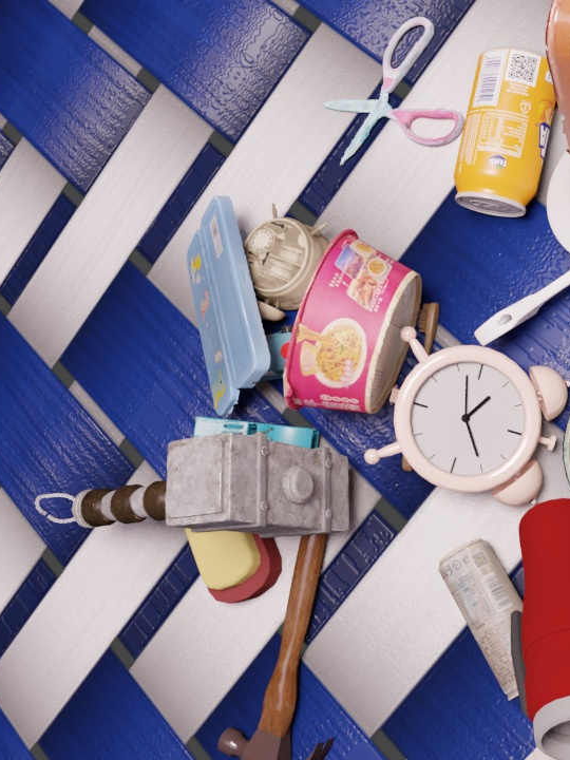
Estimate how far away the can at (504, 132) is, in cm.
90.2
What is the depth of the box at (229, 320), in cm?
100.5
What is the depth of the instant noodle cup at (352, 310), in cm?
90.2
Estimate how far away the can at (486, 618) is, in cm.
86.6
